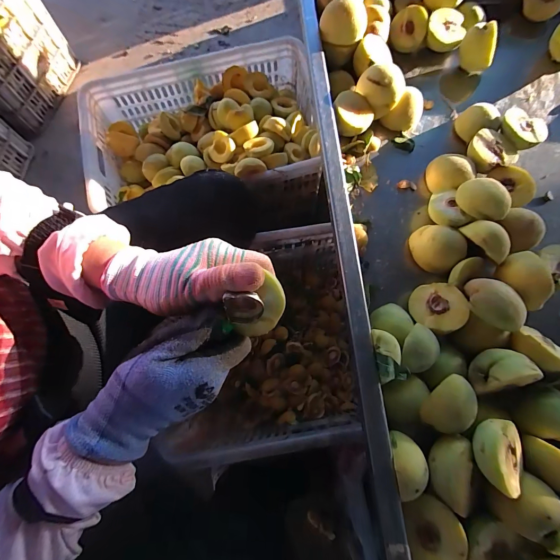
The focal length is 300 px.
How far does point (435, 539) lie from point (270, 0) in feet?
5.00

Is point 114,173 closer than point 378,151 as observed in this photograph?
No

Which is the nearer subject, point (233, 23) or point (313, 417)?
point (313, 417)

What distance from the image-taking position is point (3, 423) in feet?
0.73

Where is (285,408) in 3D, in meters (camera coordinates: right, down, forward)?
(0.010, 0.243, 0.562)

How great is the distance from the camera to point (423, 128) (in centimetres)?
46.0

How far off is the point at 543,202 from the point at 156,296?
1.732ft

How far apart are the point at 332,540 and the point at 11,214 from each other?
2.620 ft

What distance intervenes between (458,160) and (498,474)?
1.208 ft

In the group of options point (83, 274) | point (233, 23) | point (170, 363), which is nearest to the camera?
point (170, 363)

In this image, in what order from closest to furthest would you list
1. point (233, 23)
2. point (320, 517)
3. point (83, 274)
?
1. point (83, 274)
2. point (320, 517)
3. point (233, 23)

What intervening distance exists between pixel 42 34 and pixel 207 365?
1.24 meters

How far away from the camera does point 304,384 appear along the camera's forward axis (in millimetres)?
573

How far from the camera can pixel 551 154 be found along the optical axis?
44.8 centimetres

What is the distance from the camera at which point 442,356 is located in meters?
0.34

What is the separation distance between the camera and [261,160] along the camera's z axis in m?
0.59

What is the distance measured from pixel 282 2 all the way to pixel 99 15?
2.257 ft

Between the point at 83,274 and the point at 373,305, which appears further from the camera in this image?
the point at 373,305

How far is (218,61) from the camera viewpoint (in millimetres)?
691

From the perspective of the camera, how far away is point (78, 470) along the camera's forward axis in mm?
219

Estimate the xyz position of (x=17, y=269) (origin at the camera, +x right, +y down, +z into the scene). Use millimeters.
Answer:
(-234, -10, 265)

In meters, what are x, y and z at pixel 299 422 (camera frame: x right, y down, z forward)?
(0.035, 0.258, 0.539)

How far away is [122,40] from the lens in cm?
108.0
